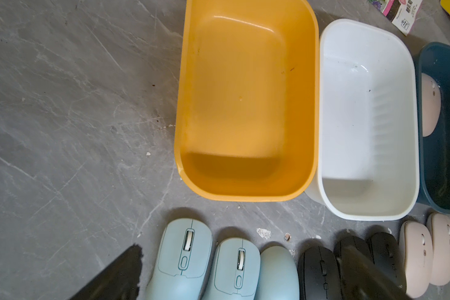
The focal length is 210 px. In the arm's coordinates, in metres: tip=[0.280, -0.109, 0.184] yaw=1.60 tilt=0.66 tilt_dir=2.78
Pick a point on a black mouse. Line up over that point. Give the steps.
Black mouse: pixel (317, 263)
Going straight down, the gripper lands at: (199, 202)
Error right in the picture ≈ 0.156 m
Error up in the picture ≈ -0.078 m
Picture right, in the arm's axes = (cos(yaw), sin(yaw)) = (cos(1.60), sin(1.60)) = (-0.029, 1.000)
Picture up, in the arm's axes = (-sin(yaw), cos(yaw)) = (-1.000, -0.029)
Move = error right * picture right + error up * picture up = 0.156 * (-0.029, 1.000) + (-0.078) * (-1.000, -0.029) = (0.073, 0.158) m
New position = tip + move = (0.280, -0.109) + (0.073, 0.158) = (0.353, 0.049) m
Distance to move = sqrt(0.073^2 + 0.158^2) = 0.174 m
Already lined up (within 0.02 m)? 0.174 >= 0.02, so no
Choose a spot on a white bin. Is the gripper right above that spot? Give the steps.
White bin: pixel (364, 182)
Going straight down, the gripper lands at: (199, 202)
Error right in the picture ≈ 0.263 m
Error up in the picture ≈ 0.020 m
Picture right, in the arm's axes = (cos(yaw), sin(yaw)) = (cos(1.60), sin(1.60)) = (-0.029, 1.000)
Picture up, in the arm's axes = (-sin(yaw), cos(yaw)) = (-1.000, -0.029)
Move = error right * picture right + error up * picture up = 0.263 * (-0.029, 1.000) + 0.020 * (-1.000, -0.029) = (-0.028, 0.262) m
New position = tip + move = (0.280, -0.109) + (-0.028, 0.262) = (0.252, 0.153) m
Distance to move = sqrt((-0.028)^2 + 0.262^2) = 0.263 m
Lined up (within 0.02 m)? 0.263 >= 0.02, so no
